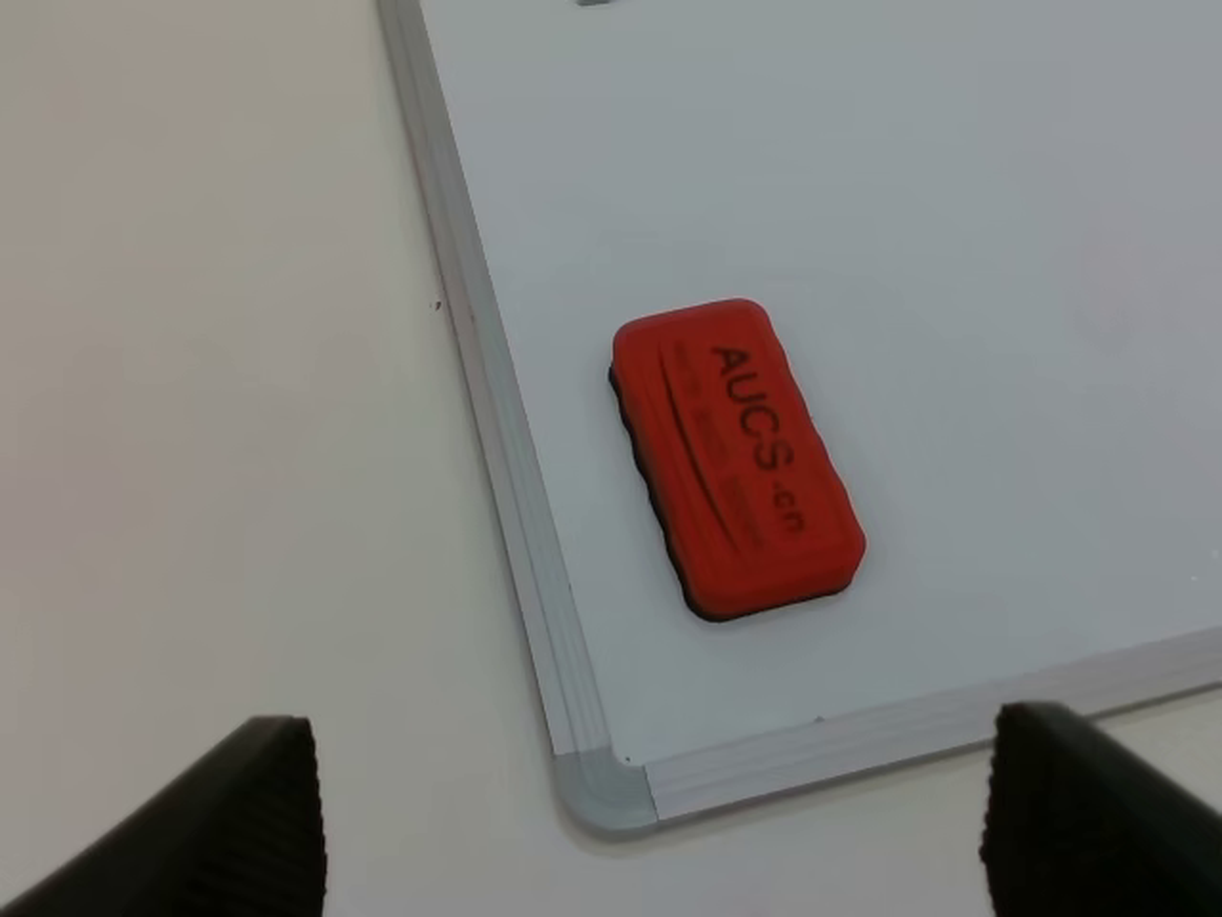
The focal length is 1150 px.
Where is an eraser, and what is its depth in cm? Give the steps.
Location: (749, 495)
Edge pixels: (650, 487), (813, 428)
Size in the image = sqrt((813 - 650)^2 + (487 - 428)^2) = 173 px
Actual size ≈ 5.7 cm
Depth = focal length * actual size / size in the image = 1150 * 5.7 / 173 = 37.9 cm
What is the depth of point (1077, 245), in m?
0.448
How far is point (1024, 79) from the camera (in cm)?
49.1
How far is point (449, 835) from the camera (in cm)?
31.8
